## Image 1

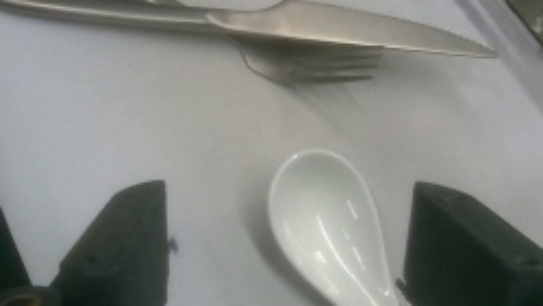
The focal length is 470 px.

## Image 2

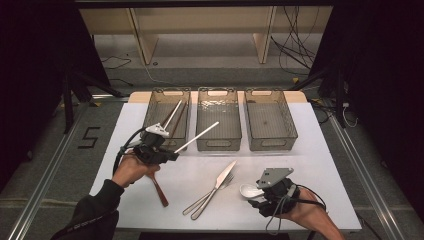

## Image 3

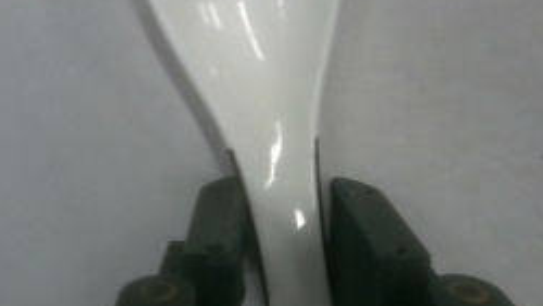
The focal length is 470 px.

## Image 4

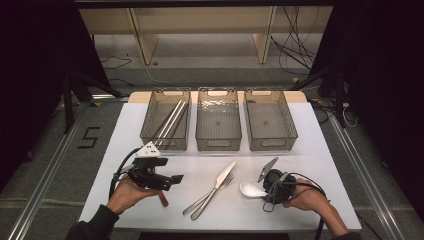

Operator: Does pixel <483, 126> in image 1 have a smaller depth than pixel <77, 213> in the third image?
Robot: No.
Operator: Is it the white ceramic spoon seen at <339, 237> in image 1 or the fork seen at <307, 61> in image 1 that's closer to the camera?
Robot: The white ceramic spoon.
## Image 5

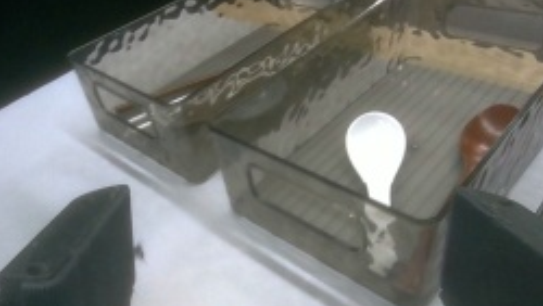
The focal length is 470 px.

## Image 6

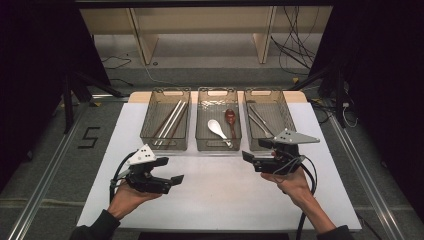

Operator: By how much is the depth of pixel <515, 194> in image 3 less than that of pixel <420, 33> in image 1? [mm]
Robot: 100 millimeters.
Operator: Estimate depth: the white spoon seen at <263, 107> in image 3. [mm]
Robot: 89 millimeters.
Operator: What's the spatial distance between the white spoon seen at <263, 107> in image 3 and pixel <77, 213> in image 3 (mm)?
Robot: 52 millimeters.
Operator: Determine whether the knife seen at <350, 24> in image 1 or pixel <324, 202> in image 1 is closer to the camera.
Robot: Pixel <324, 202> in image 1.
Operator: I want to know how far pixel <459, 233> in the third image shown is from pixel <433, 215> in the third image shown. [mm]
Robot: 8 millimeters.
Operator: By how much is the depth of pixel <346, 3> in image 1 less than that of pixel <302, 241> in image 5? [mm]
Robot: 51 millimeters.
